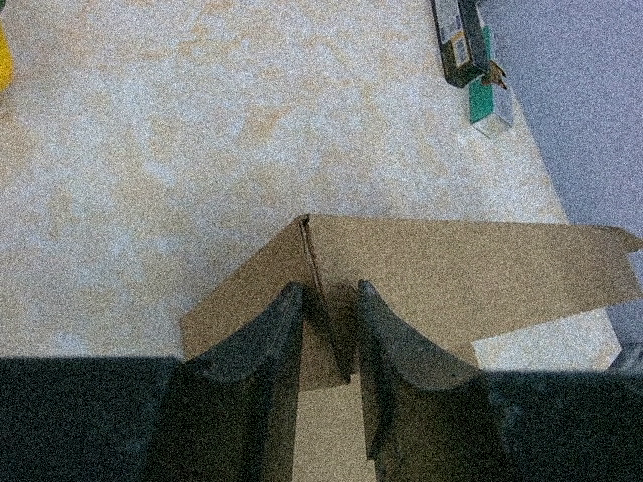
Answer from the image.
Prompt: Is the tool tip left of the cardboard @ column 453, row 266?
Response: yes

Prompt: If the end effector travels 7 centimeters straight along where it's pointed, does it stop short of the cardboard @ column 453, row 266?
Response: no

